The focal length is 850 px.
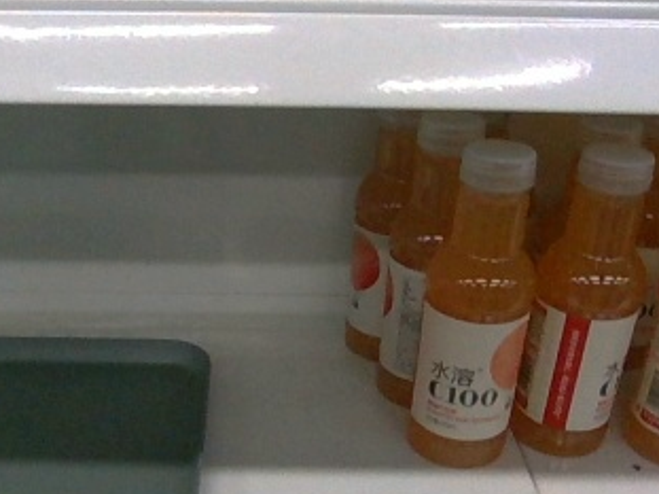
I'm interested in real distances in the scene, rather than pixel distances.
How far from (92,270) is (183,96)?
43.4cm

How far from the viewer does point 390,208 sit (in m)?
0.590

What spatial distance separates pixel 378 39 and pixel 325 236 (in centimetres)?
41.0

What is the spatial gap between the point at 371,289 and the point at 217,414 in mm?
142

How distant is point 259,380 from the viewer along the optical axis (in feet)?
1.976

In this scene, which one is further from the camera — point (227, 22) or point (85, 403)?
point (85, 403)

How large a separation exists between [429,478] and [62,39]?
36.0 centimetres

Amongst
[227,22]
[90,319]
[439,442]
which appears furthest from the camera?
[90,319]

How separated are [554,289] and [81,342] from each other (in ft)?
1.106

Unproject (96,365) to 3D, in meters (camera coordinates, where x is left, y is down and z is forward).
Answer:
(0.171, 0.087, 0.603)

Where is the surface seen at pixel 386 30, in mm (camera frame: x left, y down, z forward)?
(-17, -65, 266)

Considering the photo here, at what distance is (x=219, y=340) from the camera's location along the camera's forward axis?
2.129 feet

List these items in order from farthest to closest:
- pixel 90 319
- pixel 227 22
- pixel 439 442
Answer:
pixel 90 319 → pixel 439 442 → pixel 227 22

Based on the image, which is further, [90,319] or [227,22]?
[90,319]

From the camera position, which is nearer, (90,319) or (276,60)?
(276,60)

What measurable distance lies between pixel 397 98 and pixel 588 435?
1.141ft

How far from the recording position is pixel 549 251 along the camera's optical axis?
20.40 inches

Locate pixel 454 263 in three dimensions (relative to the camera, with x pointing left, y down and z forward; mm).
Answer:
(-71, 11, 494)

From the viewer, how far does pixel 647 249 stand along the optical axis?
549 mm

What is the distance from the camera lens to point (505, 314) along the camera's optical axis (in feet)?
1.599

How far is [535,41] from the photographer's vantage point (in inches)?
10.71

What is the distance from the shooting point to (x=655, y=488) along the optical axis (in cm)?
52.3

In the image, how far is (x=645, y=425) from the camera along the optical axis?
0.546 meters
